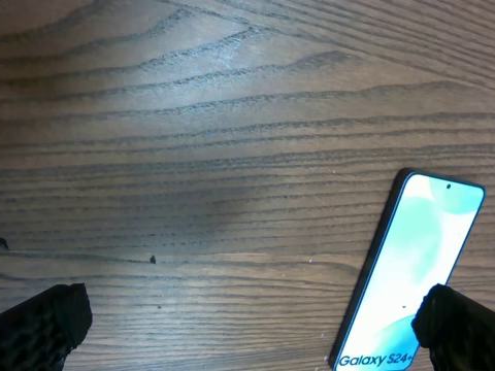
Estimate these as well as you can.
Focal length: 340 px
remaining gripper advance to the phone ... 12.1 cm
the phone horizontal offset from tool tip ... 12.8 cm to the right
